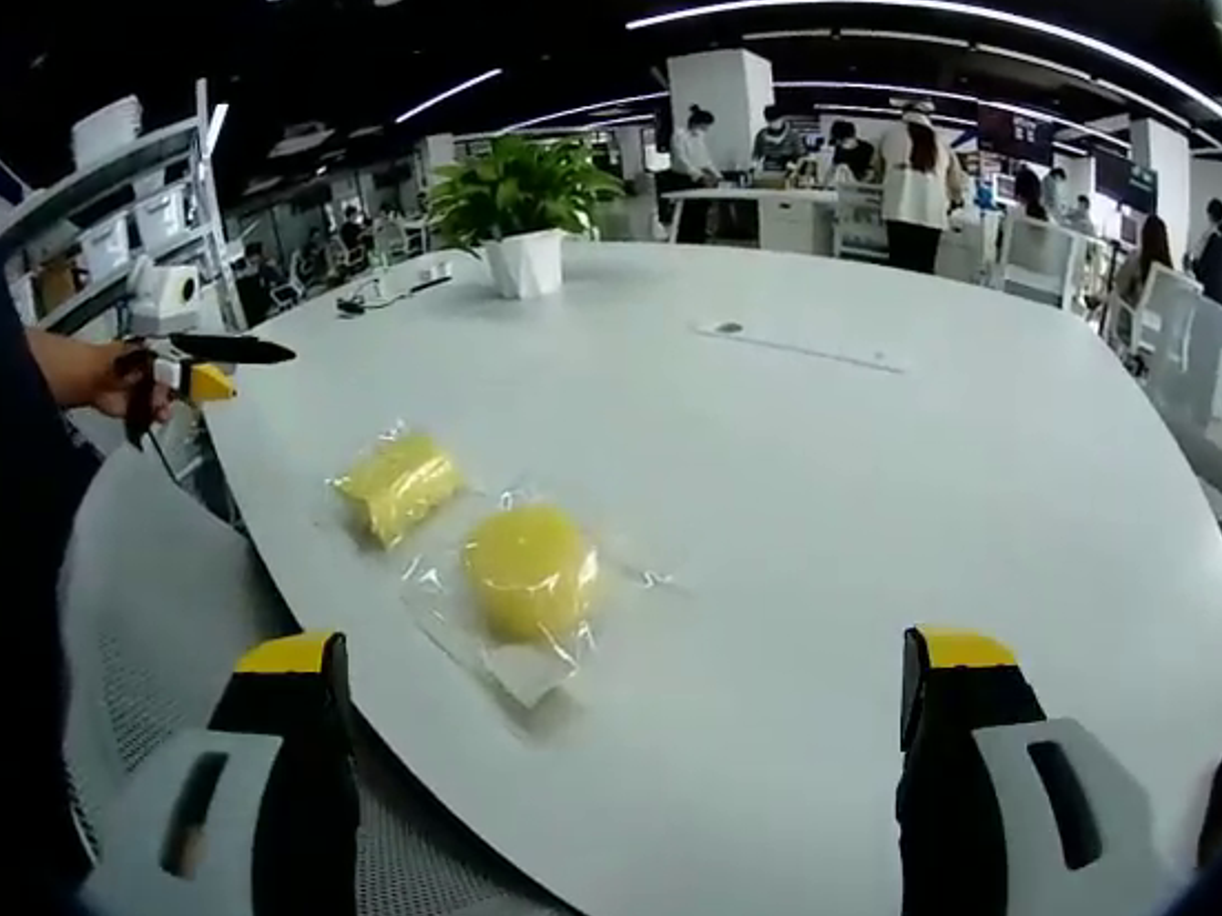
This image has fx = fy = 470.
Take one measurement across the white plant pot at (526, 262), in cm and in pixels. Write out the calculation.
Real size: about 14.0 cm
Edge pixels: (490, 272), (561, 260)
Size in pixels = sqrt((561 - 490)^2 + (272 - 260)^2) = 72 px
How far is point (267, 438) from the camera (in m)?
0.506
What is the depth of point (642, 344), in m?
0.607
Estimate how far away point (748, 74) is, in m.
4.168
